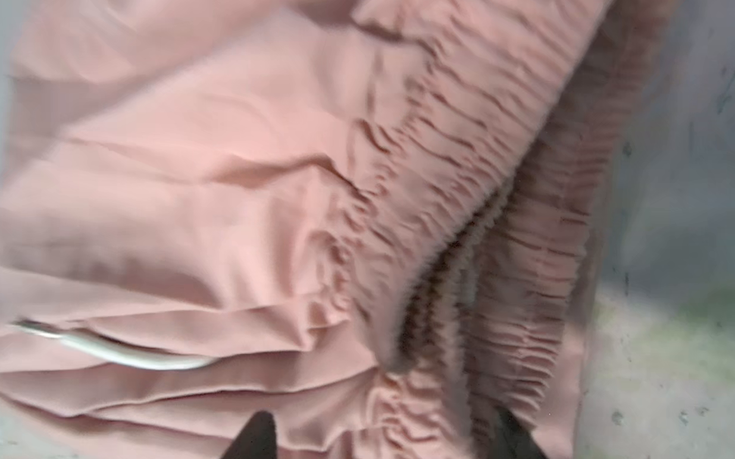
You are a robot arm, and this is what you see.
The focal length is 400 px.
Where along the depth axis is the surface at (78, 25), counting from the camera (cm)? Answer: 15.9
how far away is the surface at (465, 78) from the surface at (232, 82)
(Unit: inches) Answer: 3.0
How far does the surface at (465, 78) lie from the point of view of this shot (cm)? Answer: 8.9
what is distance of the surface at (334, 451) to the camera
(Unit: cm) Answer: 13.5
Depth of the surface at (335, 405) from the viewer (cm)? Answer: 13.7
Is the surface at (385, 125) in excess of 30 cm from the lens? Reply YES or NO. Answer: NO
